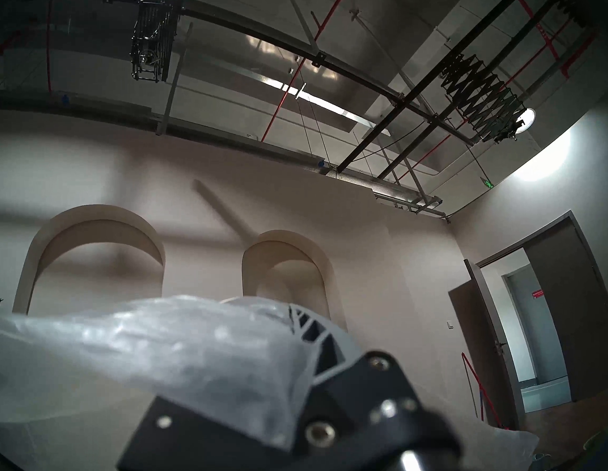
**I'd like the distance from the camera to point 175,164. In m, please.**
1.89

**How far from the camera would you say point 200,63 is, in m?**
3.32

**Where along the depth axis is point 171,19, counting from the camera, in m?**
0.91

